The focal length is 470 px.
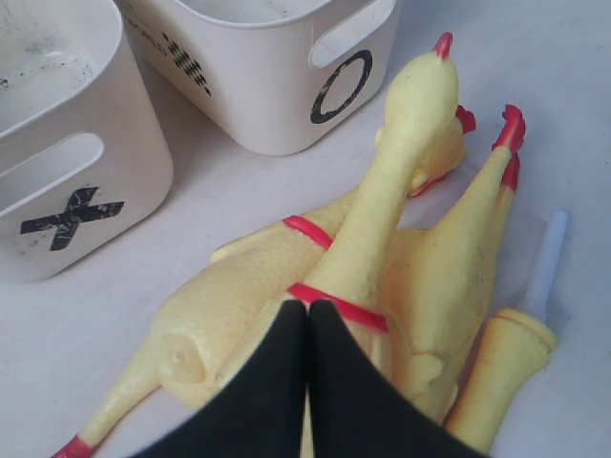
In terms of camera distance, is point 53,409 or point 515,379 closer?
point 515,379

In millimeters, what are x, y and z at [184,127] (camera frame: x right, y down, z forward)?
(-103, -70, 405)

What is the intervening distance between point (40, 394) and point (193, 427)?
29.5cm

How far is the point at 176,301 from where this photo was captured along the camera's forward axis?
10.12 inches

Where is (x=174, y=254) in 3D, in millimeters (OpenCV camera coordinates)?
(-96, 33, 347)

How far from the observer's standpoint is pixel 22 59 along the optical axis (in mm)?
438

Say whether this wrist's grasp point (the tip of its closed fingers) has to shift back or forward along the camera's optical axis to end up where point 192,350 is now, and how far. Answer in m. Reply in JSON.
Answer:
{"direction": "forward", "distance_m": 0.121}

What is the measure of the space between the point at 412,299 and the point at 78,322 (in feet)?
0.74

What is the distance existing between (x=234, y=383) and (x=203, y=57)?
26.1cm

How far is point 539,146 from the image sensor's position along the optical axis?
1.267 ft

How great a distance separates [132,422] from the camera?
0.29 metres

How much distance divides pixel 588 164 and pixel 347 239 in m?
0.26

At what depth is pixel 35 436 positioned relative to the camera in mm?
290

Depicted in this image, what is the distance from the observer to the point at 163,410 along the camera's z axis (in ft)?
0.97

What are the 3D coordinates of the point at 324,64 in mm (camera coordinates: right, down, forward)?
(13, -95, 311)

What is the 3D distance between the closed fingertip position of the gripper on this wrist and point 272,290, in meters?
0.15

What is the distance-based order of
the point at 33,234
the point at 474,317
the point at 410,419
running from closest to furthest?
the point at 410,419
the point at 474,317
the point at 33,234

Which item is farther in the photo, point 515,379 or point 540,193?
point 540,193

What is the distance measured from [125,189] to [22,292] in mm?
110

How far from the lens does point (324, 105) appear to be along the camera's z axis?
13.74 inches

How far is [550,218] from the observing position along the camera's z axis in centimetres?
35.2

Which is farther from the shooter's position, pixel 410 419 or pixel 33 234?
pixel 33 234

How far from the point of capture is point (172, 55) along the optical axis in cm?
35.4

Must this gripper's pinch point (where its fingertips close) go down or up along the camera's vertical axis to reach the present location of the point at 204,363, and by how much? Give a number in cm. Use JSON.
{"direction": "down", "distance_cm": 4.7}

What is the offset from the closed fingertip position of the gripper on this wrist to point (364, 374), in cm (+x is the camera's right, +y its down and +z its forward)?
(0.9, -0.3, -3.8)

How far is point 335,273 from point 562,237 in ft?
0.69

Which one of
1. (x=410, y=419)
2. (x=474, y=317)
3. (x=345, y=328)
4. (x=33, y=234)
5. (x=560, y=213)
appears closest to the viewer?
(x=410, y=419)
